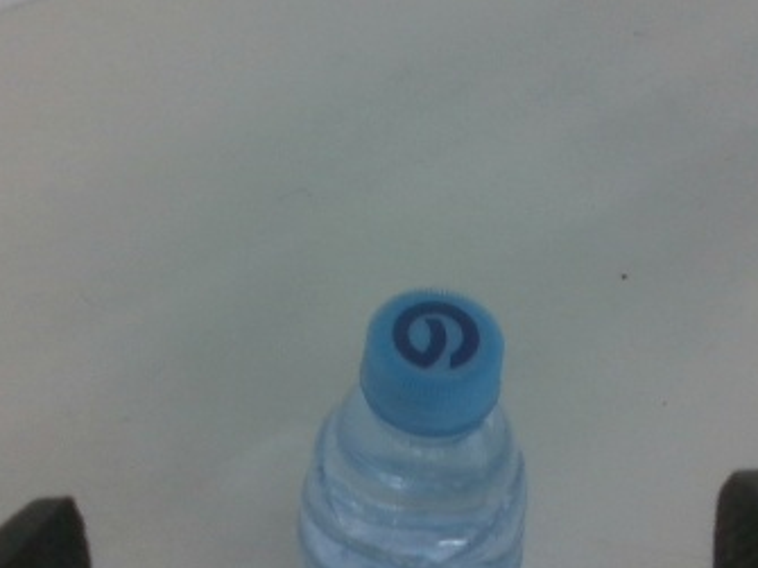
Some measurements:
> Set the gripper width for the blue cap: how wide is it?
1.2 in
